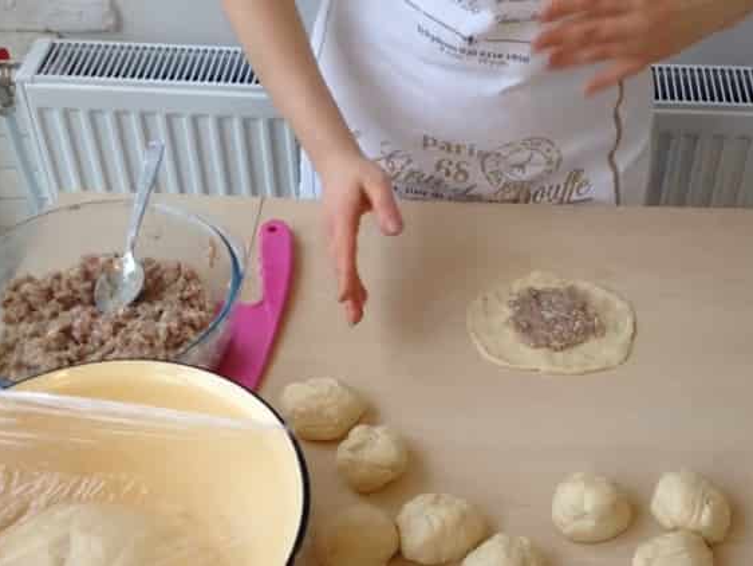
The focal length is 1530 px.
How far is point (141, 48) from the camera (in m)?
1.800
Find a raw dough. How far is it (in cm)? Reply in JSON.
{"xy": [543, 360], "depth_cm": 122.1}
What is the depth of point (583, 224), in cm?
134.8
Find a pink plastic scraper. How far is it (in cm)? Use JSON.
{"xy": [263, 311], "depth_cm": 124.4}
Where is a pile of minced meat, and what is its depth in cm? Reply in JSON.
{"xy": [89, 331], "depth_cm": 118.3}
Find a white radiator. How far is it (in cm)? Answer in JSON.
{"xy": [154, 105], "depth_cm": 177.3}
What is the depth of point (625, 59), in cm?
124.6
